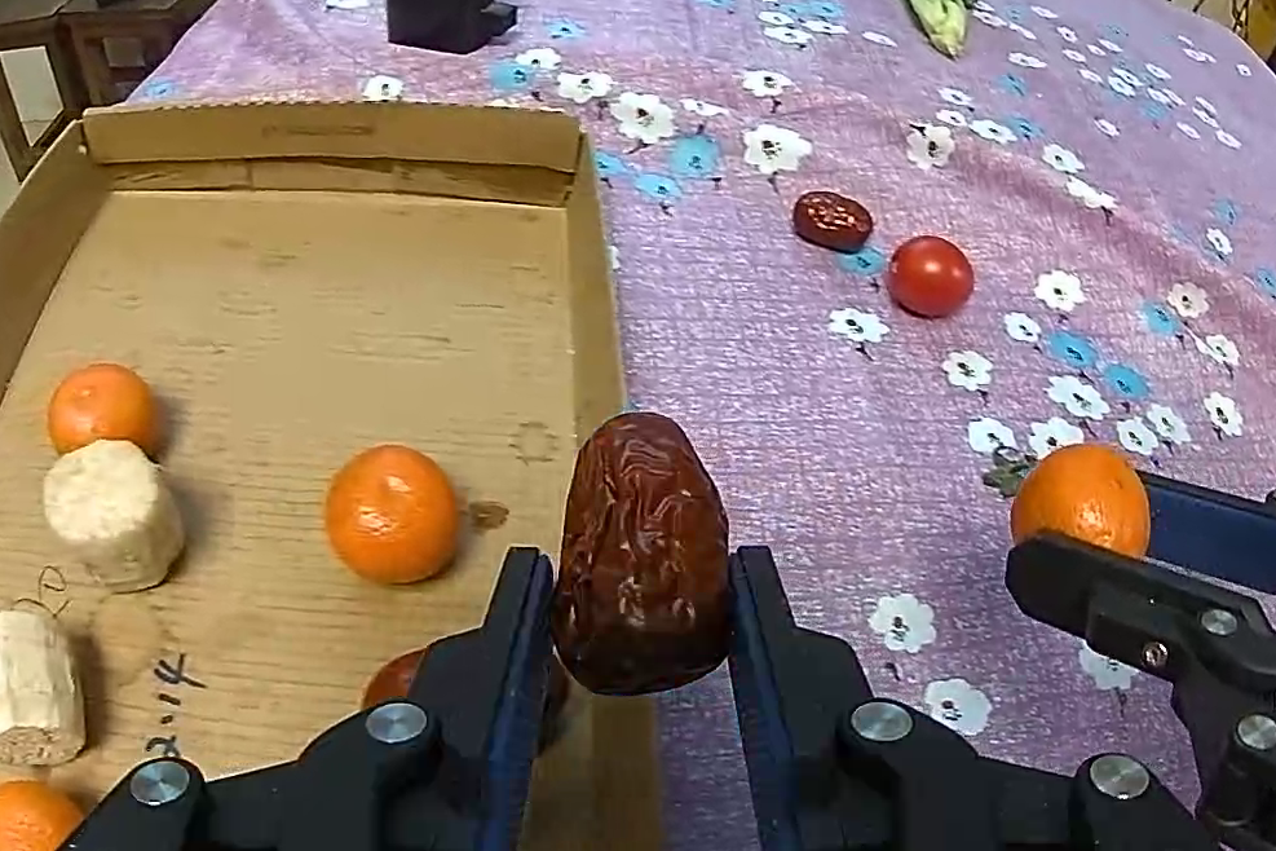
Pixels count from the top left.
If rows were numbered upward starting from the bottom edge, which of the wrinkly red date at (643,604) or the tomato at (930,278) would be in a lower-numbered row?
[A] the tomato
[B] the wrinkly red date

[B]

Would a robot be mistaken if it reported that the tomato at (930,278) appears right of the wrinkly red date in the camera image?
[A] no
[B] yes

[A]

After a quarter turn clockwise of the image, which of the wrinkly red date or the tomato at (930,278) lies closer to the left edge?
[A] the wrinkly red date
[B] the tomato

[A]

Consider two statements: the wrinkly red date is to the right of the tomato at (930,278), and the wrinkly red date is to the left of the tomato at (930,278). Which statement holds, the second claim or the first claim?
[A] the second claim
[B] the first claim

[A]

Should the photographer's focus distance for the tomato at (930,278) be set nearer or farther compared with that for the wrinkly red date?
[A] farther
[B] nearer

[A]

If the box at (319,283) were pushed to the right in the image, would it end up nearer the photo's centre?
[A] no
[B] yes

[B]

